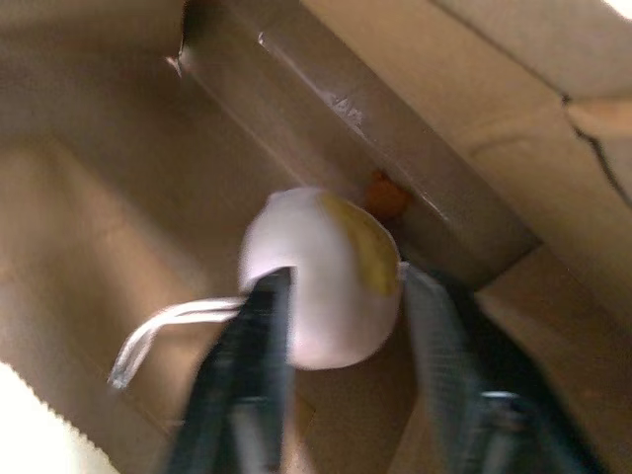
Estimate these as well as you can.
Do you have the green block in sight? no
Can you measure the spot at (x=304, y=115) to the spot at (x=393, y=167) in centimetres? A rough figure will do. 6
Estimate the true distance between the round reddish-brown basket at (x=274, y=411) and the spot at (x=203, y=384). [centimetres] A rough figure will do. not found
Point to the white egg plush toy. (x=326, y=267)
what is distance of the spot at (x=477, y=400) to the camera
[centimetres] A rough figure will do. 6
